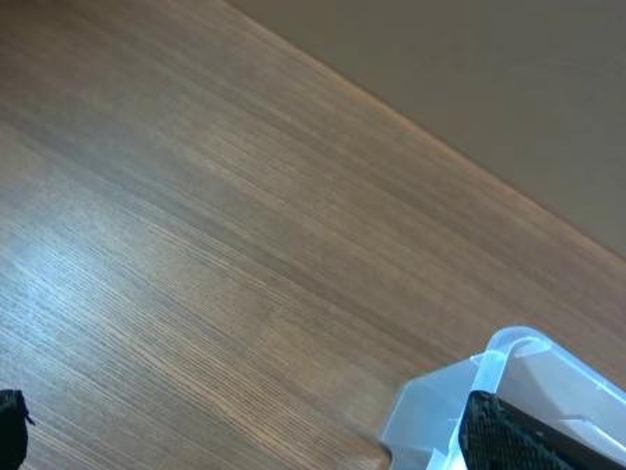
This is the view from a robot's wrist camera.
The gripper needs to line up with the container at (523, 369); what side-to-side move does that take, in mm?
right 189
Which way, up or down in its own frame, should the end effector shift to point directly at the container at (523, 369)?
down
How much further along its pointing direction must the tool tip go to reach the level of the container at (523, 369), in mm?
171
